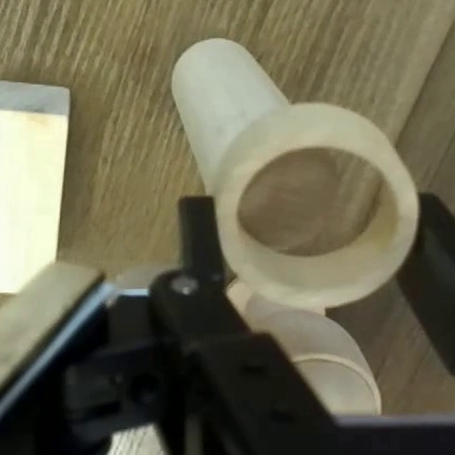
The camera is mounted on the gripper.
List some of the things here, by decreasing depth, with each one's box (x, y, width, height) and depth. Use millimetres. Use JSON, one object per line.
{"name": "wooden cylinder", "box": [172, 39, 246, 270], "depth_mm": 223}
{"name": "wooden cylinder", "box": [172, 39, 168, 216], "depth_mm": 211}

